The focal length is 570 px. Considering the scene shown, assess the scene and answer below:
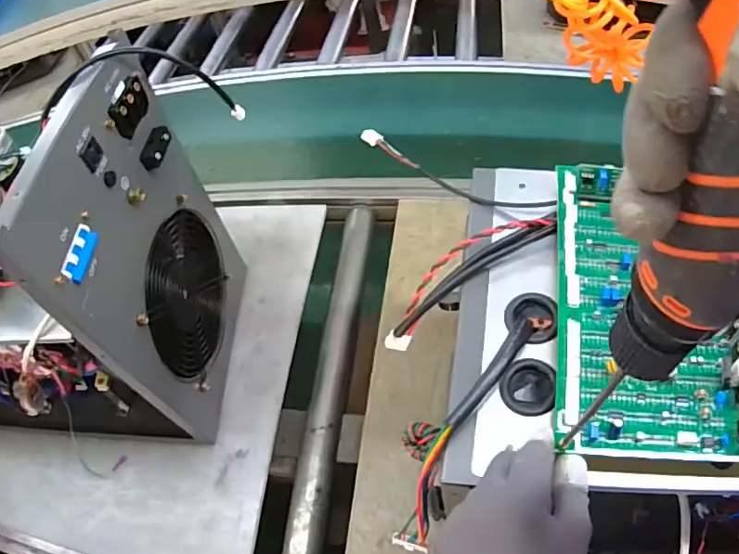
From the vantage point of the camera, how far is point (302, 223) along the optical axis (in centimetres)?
89.1

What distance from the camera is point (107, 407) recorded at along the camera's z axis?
0.75m

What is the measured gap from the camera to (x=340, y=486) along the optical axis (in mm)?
699

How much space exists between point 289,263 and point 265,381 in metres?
0.19

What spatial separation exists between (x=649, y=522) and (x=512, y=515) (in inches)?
15.58

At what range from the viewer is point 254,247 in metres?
0.87

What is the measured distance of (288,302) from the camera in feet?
2.69

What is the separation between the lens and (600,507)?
56.3cm

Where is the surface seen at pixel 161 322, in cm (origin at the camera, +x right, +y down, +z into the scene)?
(-22.1, 4.4, 57.7)

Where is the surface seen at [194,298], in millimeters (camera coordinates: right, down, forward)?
(-213, 23, 672)

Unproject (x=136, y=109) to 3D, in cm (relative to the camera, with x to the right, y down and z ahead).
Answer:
(-23.7, -17.5, 53.3)

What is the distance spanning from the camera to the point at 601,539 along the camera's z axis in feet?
1.78

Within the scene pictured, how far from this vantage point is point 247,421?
0.71m

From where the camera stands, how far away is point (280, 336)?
0.78m

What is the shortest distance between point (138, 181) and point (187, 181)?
0.334ft

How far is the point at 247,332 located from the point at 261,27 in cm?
143.6
